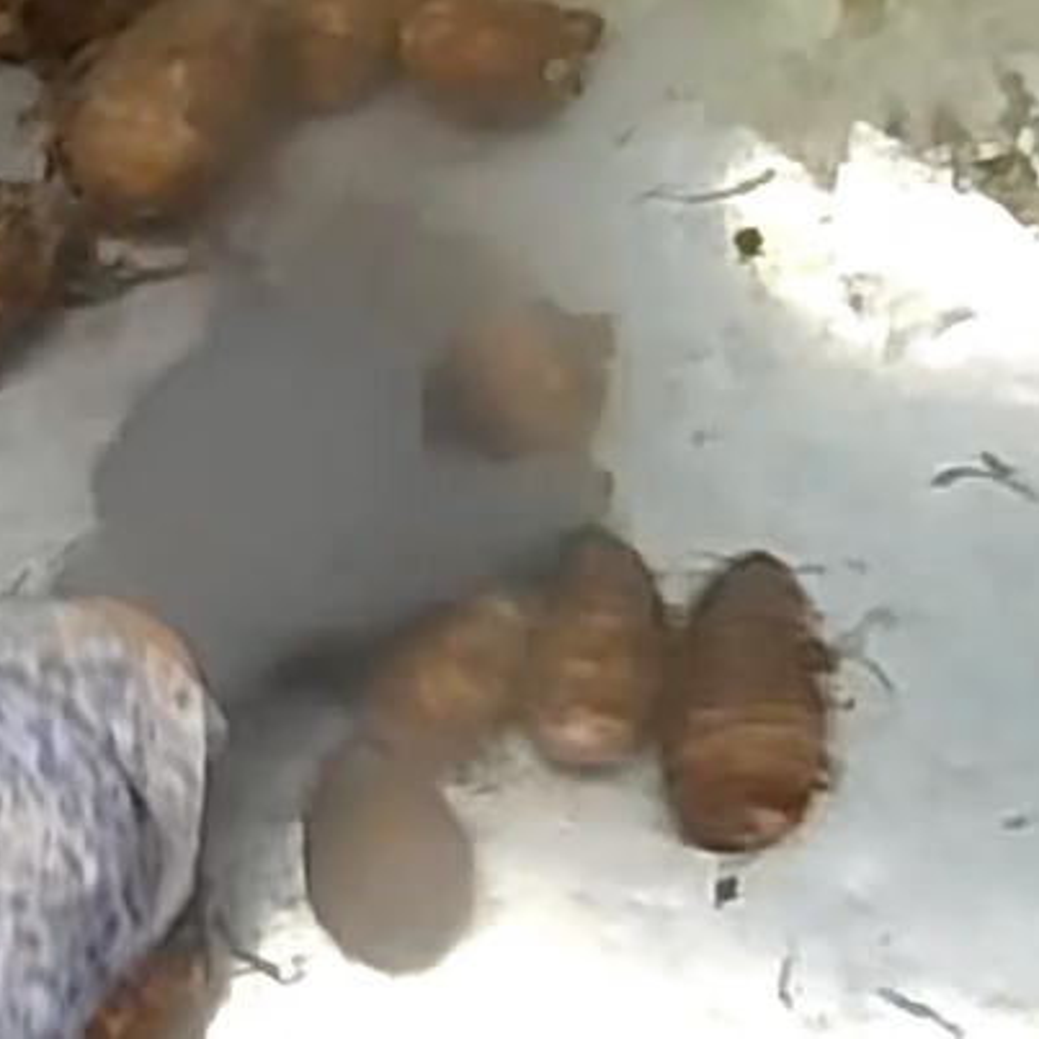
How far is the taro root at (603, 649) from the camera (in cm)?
53.6
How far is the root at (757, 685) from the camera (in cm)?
53.1
